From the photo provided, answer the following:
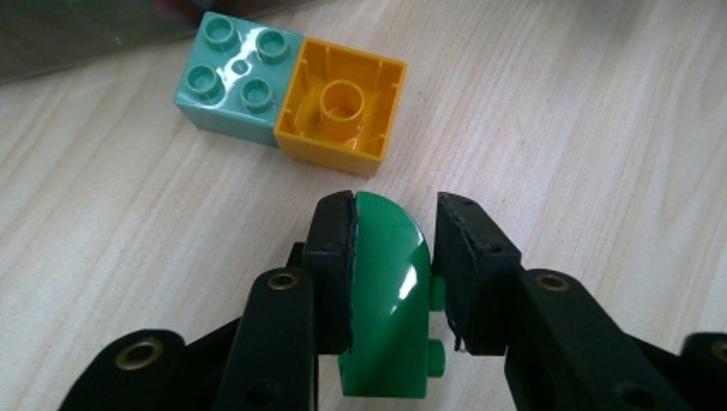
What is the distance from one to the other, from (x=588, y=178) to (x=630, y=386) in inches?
4.06

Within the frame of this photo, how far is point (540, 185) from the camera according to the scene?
13.1 centimetres

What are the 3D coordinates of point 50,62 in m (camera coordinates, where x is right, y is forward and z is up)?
(-0.102, 0.120, 0.047)

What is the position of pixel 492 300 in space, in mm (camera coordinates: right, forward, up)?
(26, 75, -19)

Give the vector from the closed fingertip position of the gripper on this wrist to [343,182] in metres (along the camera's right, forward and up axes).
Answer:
(-0.016, 0.013, 0.015)

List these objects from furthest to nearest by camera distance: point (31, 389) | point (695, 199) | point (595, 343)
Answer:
point (695, 199) > point (31, 389) > point (595, 343)

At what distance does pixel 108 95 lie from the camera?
4.96 inches

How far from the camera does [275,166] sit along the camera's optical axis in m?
0.13

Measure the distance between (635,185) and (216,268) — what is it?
149 millimetres

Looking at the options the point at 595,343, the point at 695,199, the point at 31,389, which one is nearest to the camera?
the point at 595,343

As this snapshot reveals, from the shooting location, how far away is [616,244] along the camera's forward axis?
0.13m

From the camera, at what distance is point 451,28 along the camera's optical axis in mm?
140

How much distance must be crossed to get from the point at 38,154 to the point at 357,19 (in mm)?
118

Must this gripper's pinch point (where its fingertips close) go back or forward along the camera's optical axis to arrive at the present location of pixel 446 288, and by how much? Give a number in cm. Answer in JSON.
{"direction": "back", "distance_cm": 2.2}

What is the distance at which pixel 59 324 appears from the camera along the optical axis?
0.11 meters

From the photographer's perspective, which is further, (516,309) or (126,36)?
(126,36)

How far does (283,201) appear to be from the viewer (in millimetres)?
124

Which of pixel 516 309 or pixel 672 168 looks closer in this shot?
pixel 516 309

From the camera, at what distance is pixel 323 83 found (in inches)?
4.61

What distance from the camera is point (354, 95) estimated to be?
0.11 metres

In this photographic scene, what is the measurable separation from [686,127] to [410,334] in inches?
5.38

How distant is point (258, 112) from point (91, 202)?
64mm

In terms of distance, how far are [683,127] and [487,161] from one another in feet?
0.26

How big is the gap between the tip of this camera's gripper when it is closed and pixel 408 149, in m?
0.03

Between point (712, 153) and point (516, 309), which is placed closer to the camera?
point (516, 309)

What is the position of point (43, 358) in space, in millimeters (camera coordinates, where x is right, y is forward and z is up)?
(-96, 110, -46)

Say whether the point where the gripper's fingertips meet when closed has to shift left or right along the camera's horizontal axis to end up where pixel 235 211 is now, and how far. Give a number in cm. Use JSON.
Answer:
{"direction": "left", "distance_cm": 5.1}
